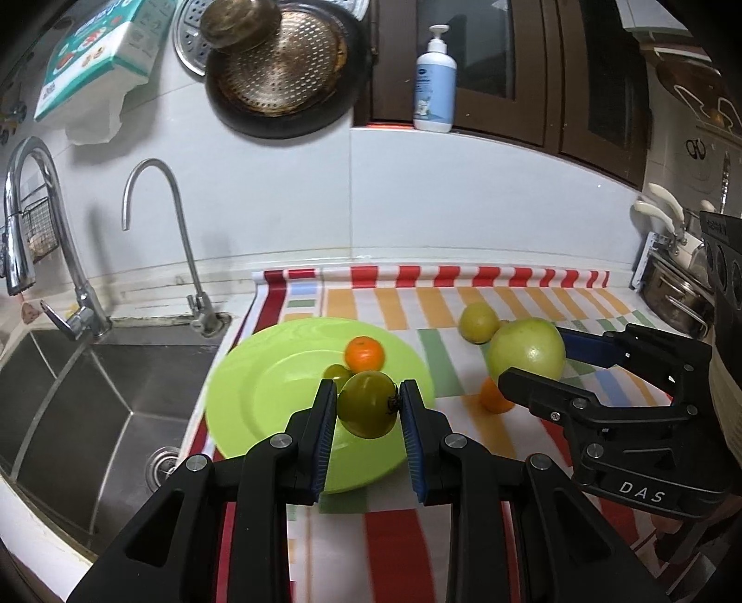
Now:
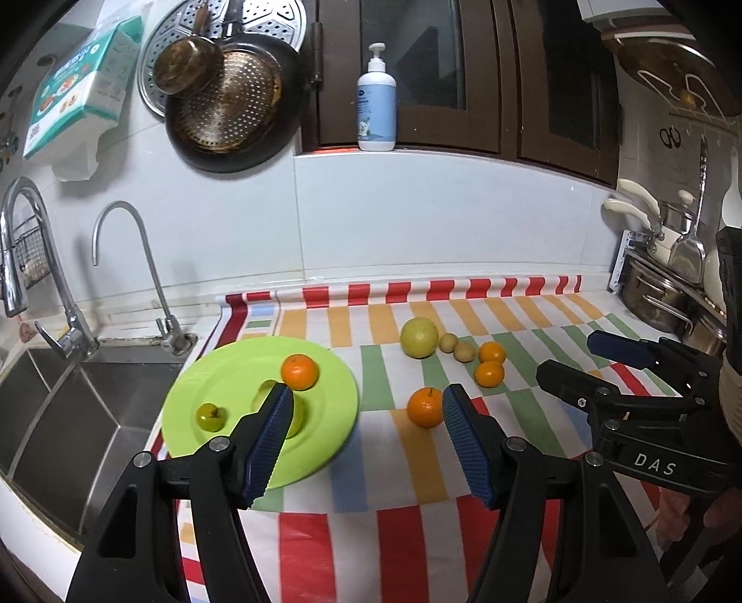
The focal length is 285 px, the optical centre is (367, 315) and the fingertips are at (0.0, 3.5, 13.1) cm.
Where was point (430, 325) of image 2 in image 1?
[489, 310]
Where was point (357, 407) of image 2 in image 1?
[433, 392]
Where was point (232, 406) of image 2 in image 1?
[289, 394]
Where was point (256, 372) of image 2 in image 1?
[314, 356]
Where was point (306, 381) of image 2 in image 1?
[376, 364]
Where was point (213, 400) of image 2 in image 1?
[264, 388]
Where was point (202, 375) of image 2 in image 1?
[249, 359]
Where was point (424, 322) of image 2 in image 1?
[483, 306]
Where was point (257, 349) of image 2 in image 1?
[310, 330]
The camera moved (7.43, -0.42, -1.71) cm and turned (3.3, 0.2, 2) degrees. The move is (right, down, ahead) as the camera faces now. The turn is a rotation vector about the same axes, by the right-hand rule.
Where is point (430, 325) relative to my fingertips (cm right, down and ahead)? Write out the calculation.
Same point in image 1: (489, 310)
Lens distortion: too large to triangulate
Estimated depth ≈ 34.9 cm
Right of the camera = (x - centre x) × depth / focal length = (430 - 367) × 34.9 / 285 = 7.7 cm
Down from the camera = (y - centre y) × depth / focal length = (325 - 315) × 34.9 / 285 = 1.2 cm
Offset = (right, down, depth) - fingertips = (7.7, 1.2, 34.9) - (0.0, 3.5, 13.1) = (7.7, -2.3, 21.8) cm
Would the fingertips close on that exact spot? no
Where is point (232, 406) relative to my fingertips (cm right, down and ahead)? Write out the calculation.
Same point in image 1: (289, 394)
Lens distortion: too large to triangulate
Estimated depth ≈ 27.8 cm
Right of the camera ≈ -15.0 cm
Down from the camera ≈ 10.0 cm
Offset = (right, down, depth) - fingertips = (-15.0, 10.0, 27.8) - (0.0, 3.5, 13.1) = (-15.0, 6.5, 14.7) cm
Would the fingertips close on that exact spot? no
